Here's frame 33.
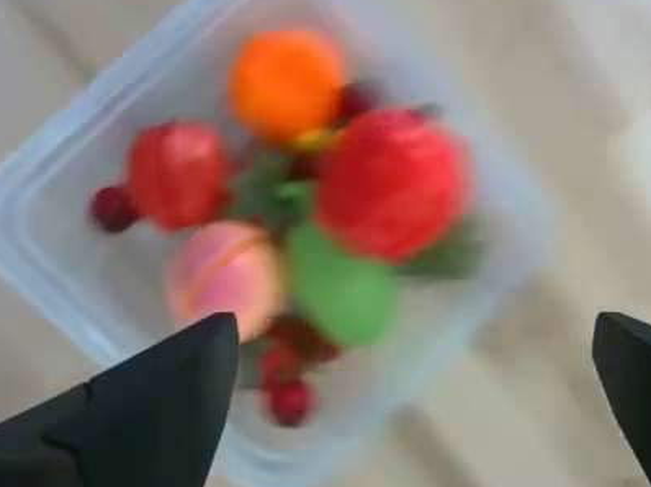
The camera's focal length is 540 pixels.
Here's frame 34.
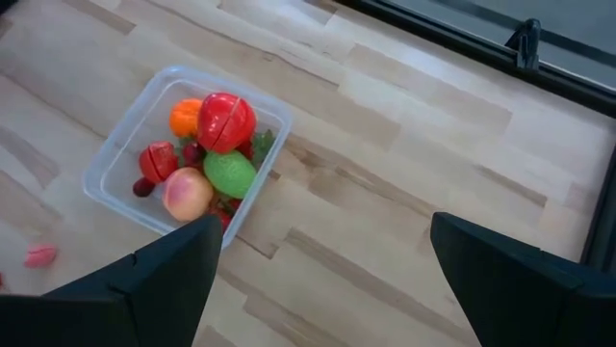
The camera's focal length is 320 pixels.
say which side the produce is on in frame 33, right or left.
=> left
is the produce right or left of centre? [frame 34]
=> left
